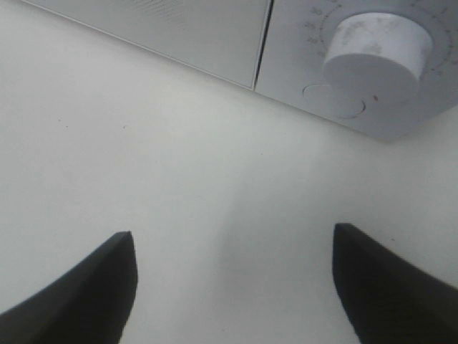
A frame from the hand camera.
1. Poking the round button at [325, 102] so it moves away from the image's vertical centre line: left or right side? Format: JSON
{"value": "left"}
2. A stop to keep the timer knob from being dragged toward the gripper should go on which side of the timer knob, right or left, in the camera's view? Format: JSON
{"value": "left"}
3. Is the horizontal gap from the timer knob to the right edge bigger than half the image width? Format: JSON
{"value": "no"}
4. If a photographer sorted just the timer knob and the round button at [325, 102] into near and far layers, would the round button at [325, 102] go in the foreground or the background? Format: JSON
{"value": "the background"}
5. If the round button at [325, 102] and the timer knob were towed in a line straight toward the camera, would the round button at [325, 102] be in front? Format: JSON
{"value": "no"}
